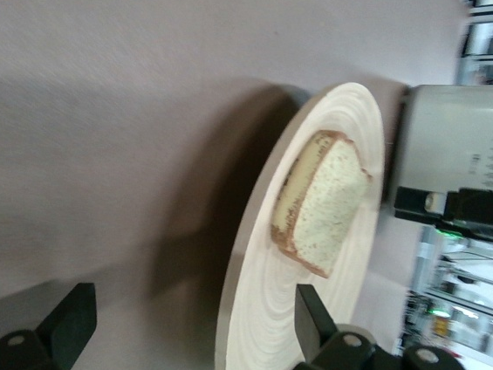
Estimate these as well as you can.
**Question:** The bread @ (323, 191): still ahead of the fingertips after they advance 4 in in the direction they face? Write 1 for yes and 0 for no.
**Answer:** 0

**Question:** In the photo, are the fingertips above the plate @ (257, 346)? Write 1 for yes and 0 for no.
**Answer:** 1.

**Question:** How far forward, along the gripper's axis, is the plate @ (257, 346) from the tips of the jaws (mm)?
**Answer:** ~70 mm.

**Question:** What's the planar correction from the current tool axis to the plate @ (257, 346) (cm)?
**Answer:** Right by 4.0 cm; down by 6.6 cm.

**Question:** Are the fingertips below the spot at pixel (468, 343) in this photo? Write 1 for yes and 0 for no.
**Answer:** 0.

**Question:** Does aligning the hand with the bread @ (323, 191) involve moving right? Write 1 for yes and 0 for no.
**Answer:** 1

